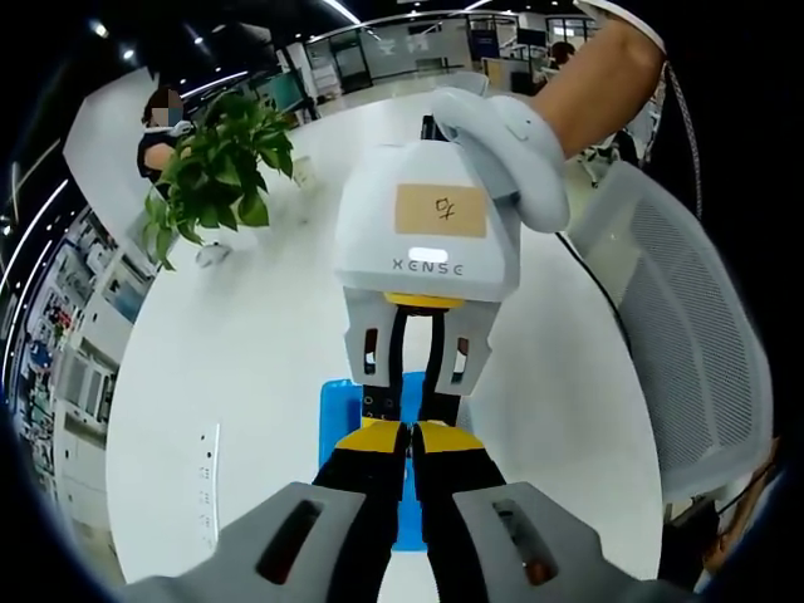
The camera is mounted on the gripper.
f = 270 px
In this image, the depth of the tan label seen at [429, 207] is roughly 7.2 centimetres.
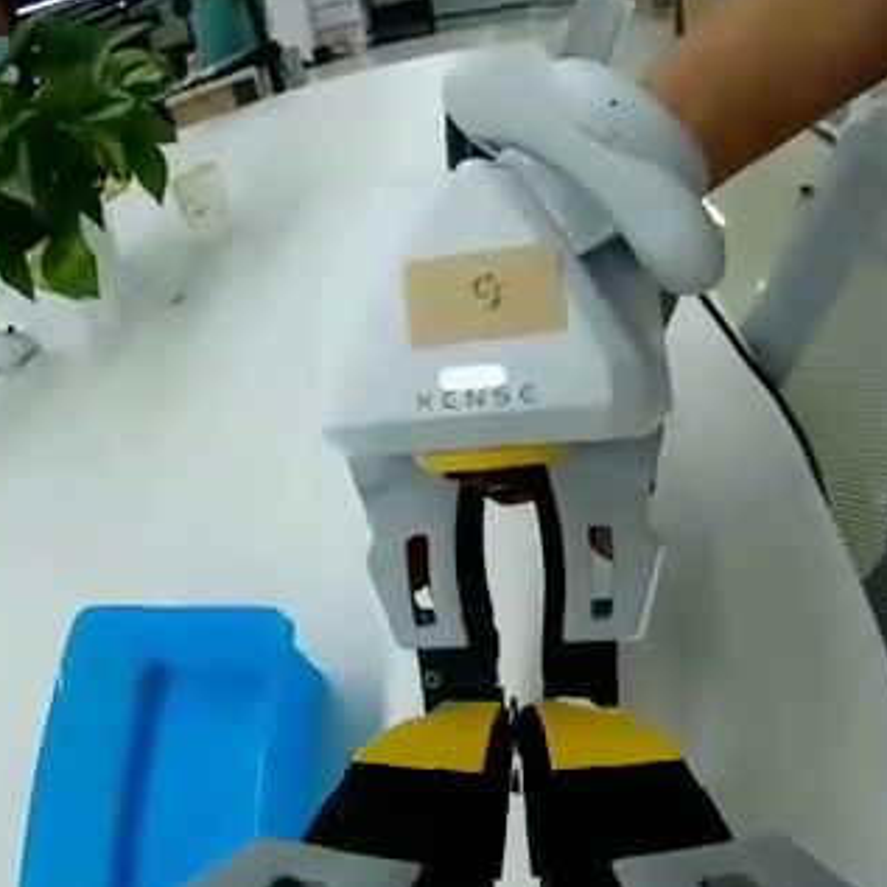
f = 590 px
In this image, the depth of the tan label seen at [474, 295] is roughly 9.2 centimetres.
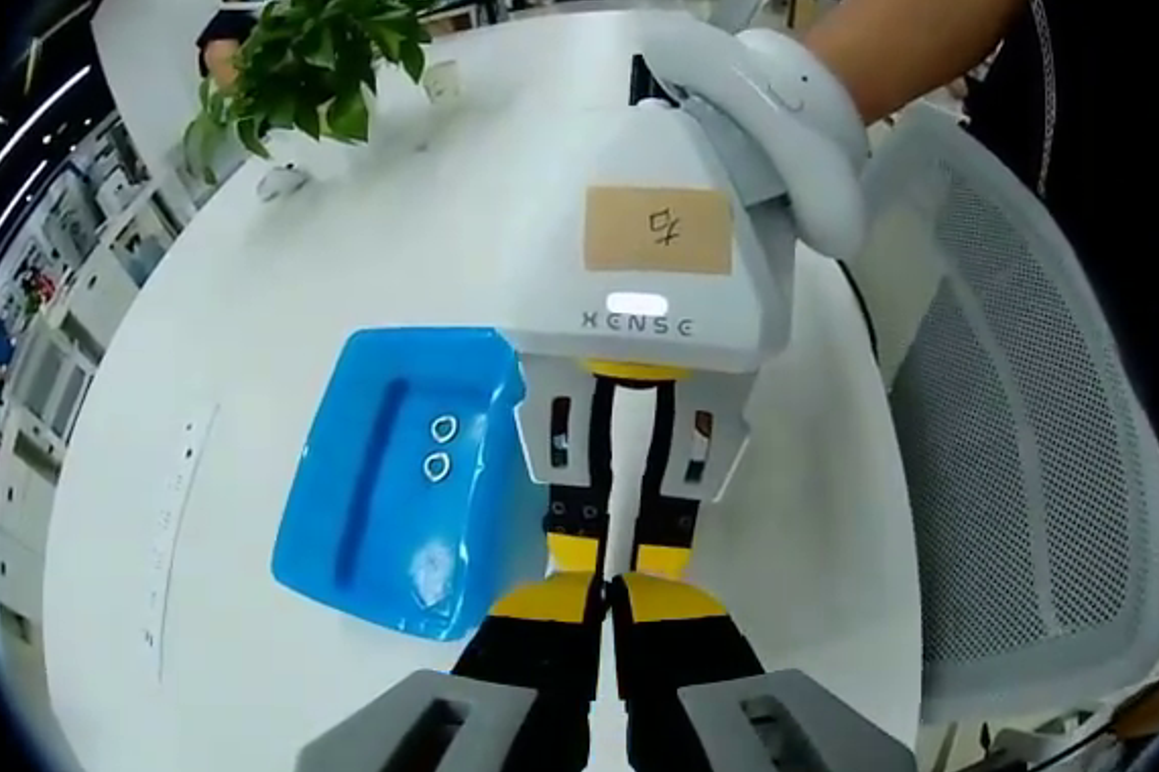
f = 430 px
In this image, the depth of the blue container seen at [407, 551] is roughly 21.8 centimetres.
